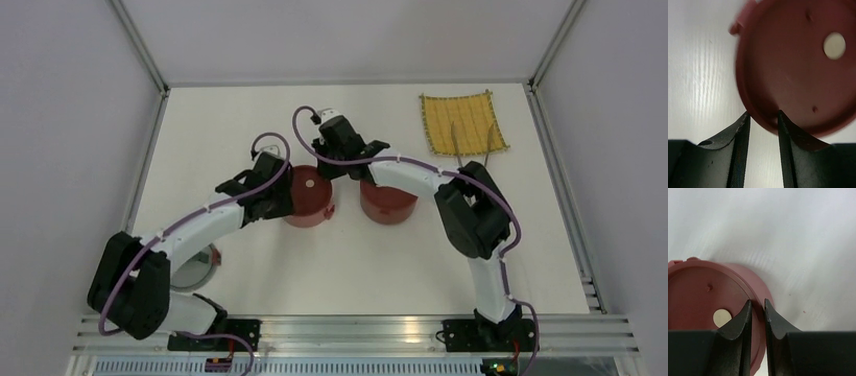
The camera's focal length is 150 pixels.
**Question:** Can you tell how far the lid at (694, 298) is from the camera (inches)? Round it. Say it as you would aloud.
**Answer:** seven inches

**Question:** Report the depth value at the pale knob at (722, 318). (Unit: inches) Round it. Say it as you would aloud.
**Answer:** six inches

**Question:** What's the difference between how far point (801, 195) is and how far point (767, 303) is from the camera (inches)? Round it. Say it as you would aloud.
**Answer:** two inches

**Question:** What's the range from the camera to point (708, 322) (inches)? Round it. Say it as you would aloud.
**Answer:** seven inches

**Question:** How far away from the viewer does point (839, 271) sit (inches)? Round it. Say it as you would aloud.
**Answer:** seven inches

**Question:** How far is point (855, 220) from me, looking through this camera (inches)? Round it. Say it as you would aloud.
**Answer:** seven inches

